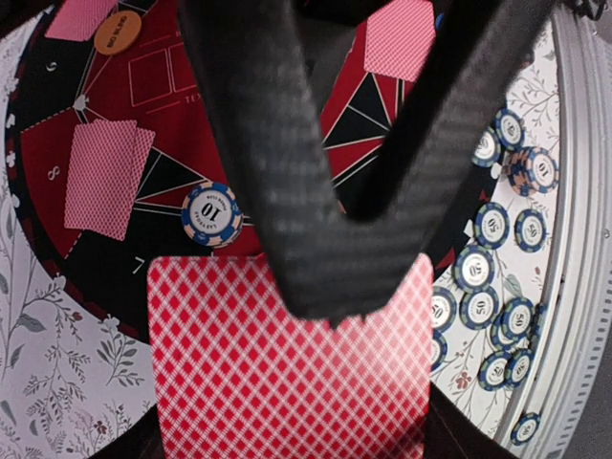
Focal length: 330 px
Straight-line distance, the floral table at pixel (38,382) to the spot at (390,80): 41.9 cm.
The direct distance between the spot at (545,436) and the orange disc at pixel (117,32) works out to 59.4 cm.
The estimated depth of the floral table at pixel (38,382) from the camera is 21.4 cm.
From where the picture was taken, the orange disc at pixel (117,32) is about 22.4 cm away.
